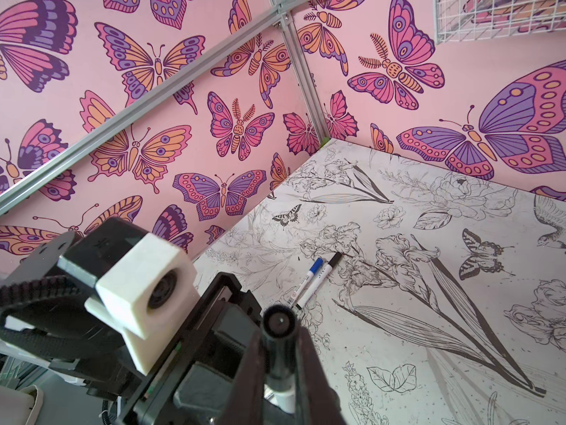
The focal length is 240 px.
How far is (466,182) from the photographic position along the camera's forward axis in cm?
50.0

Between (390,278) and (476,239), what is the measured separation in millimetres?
157

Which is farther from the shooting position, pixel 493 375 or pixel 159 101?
pixel 159 101

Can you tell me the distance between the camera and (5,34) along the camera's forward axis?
1.404ft

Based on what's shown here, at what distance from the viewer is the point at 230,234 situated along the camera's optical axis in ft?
2.376

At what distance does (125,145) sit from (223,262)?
37.3 cm

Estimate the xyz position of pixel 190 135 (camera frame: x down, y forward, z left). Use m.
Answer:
(-0.201, 0.654, 0.257)

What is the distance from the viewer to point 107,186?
59.8 centimetres

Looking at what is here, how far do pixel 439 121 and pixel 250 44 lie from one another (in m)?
0.508

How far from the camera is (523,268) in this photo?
369 millimetres

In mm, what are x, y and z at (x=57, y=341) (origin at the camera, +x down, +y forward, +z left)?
(77, 151, 145)

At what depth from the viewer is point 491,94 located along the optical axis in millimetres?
405

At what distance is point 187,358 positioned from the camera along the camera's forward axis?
14.0 centimetres

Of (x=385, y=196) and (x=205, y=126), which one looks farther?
(x=205, y=126)

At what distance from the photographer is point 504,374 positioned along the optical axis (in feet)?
1.013

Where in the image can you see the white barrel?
(283,399)

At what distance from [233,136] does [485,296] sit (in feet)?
2.168
